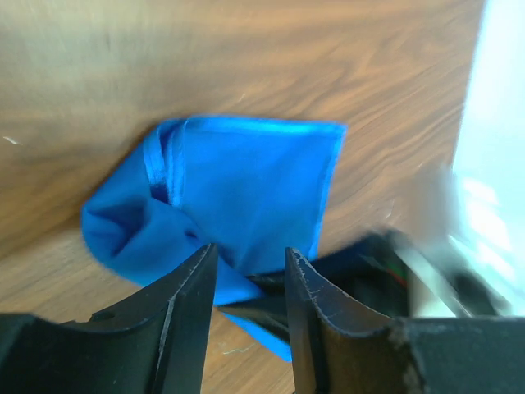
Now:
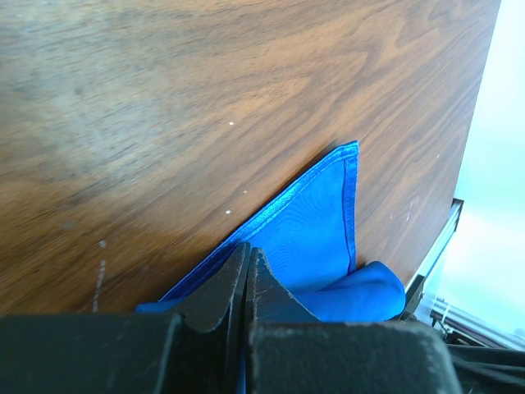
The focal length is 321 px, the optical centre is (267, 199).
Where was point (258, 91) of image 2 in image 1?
[260, 82]
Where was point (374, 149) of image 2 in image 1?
[351, 142]
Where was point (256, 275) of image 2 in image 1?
on the gripper
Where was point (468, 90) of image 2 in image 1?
[449, 114]
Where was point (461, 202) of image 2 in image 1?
hidden
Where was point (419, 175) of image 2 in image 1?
[399, 177]
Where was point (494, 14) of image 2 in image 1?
[470, 54]
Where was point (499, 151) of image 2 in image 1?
[485, 173]
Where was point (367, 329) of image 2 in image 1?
on the gripper
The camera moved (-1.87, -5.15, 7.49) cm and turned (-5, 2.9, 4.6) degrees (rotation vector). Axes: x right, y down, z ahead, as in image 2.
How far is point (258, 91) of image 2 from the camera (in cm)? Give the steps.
Same point in image 1: (260, 82)
Lens distortion: small
Corrected for the turn = (260, 82) rotated by (5, -2.9, -4.6) degrees = (232, 50)
Shift in y = 50 - 91 = -41 px
Pixels from centre = 50 - 199 = -149 px
Depth = (focal length × move down - pixels from centre × move ahead) / shift = (321 × (-5.15) - (-149) × 7.49) / (-41) = (-1653.15 - (-1116.01)) / (-41) = -537.14 / (-41) = 13.1 cm
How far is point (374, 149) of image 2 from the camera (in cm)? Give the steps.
Same point in image 1: (351, 142)
Lens distortion: small
Corrected for the turn = (351, 142) rotated by (5, -2.9, -4.6) degrees = (329, 107)
Shift in x = 329 - 374 = -45 px
Pixels from centre = 329 - 267 = 62 px
Depth = (focal length × move right - pixels from centre × move ahead) / shift = (321 × (-1.87) - 62 × 7.49) / (-45) = (-600.27 - 464.38) / (-45) = -1064.65 / (-45) = 23.7 cm
